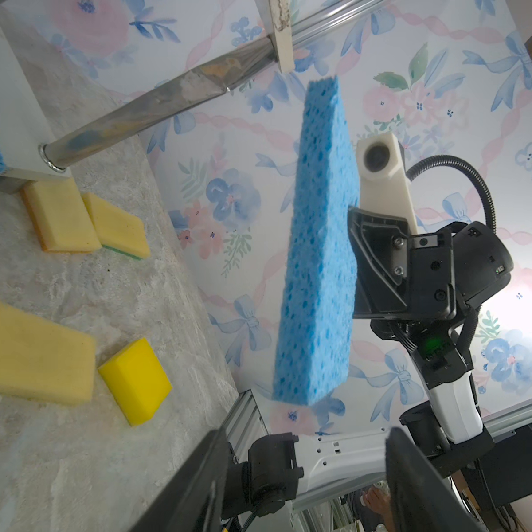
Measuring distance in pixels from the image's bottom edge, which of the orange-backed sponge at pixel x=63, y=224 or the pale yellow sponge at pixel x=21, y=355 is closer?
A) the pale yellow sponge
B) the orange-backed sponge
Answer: A) the pale yellow sponge
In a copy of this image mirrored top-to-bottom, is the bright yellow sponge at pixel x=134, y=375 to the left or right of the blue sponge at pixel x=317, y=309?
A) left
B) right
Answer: A) left
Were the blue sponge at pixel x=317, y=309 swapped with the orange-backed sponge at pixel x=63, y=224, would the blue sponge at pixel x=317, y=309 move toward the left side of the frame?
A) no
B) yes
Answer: B) yes
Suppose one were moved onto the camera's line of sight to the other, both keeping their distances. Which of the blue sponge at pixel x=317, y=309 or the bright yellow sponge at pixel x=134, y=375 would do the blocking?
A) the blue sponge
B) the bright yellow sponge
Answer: A) the blue sponge
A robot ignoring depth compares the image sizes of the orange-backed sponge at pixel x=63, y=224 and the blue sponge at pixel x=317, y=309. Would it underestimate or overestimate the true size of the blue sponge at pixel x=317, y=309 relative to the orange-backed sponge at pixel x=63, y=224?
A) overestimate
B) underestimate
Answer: A) overestimate
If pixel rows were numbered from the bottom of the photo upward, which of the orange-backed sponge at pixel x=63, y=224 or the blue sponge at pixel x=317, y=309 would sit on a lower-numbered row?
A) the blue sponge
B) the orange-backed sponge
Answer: A) the blue sponge
